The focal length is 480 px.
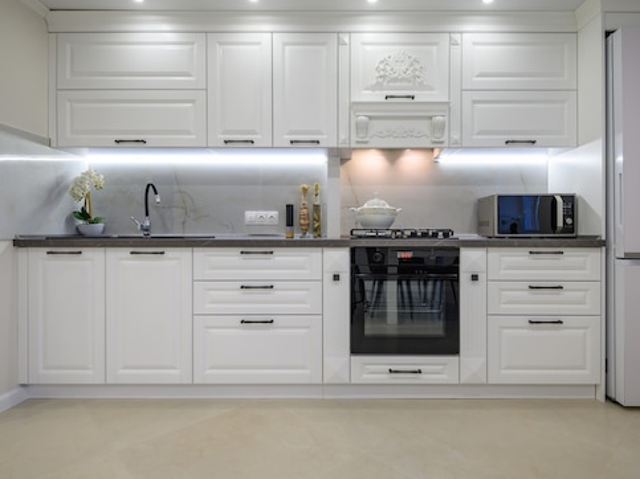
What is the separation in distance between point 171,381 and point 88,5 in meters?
2.31

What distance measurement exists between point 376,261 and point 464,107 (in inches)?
44.9

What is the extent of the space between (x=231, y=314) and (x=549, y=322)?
1.81 metres

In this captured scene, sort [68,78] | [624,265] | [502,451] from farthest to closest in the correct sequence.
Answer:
1. [68,78]
2. [624,265]
3. [502,451]

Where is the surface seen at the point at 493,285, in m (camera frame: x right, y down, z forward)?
(1.00, 0.26, 2.70)

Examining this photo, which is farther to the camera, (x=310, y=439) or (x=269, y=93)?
(x=269, y=93)

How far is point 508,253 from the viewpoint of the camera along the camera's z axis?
269 cm

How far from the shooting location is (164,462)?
2074mm

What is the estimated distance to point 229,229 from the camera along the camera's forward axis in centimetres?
344

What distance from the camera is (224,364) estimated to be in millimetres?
2770

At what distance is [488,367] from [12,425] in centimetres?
252

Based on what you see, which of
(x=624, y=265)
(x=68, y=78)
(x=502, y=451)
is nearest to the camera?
(x=502, y=451)

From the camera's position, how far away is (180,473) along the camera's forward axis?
1.98m

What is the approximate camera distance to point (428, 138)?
296cm

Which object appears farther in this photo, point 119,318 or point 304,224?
point 304,224

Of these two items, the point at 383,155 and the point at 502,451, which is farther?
the point at 383,155

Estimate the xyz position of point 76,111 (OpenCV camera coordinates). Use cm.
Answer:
(-152, -80, 304)

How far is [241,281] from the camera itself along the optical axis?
9.08 ft

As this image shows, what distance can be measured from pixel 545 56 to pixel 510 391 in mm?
2061

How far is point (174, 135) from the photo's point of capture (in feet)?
9.93

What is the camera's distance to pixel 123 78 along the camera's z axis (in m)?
3.02

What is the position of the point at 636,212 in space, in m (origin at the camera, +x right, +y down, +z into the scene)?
(1.72, -0.15, 2.51)

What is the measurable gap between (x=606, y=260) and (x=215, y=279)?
224 cm
